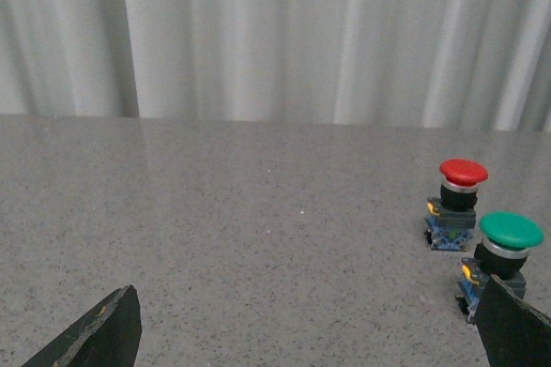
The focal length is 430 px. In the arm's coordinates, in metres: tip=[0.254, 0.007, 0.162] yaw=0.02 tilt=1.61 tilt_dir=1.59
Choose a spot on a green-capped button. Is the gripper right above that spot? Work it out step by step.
Green-capped button: pixel (505, 256)
Spot straight below the gripper: below the image
Error right in the image ≈ 0.150 m
Error up in the image ≈ 0.148 m
Image right, in the arm's axes = (cos(yaw), sin(yaw)) = (cos(0.02), sin(0.02)) = (1.000, 0.020)
Image up, in the arm's axes = (-sin(yaw), cos(yaw)) = (-0.020, 1.000)
Move = error right × image right + error up × image up = 0.150 × (1.000, 0.020) + 0.148 × (-0.020, 1.000) = (0.147, 0.151) m
Target = tip + move = (0.254, 0.007) + (0.147, 0.151) = (0.401, 0.158) m
Length of the move = √(0.147² + 0.151²) = 0.211 m
Lined up (within 0.02 m)? 0.211 ≥ 0.02, so no
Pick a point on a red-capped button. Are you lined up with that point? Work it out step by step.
Red-capped button: pixel (457, 202)
Spot straight below the gripper: below the image
Error right in the image ≈ 0.158 m
Error up in the image ≈ 0.242 m
Image right, in the arm's axes = (cos(yaw), sin(yaw)) = (cos(0.02), sin(0.02)) = (1.000, 0.020)
Image up, in the arm's axes = (-sin(yaw), cos(yaw)) = (-0.020, 1.000)
Move = error right × image right + error up × image up = 0.158 × (1.000, 0.020) + 0.242 × (-0.020, 1.000) = (0.153, 0.245) m
Target = tip + move = (0.254, 0.007) + (0.153, 0.245) = (0.407, 0.252) m
Length of the move = √(0.153² + 0.245²) = 0.289 m
Lined up (within 0.02 m)? 0.289 ≥ 0.02, so no
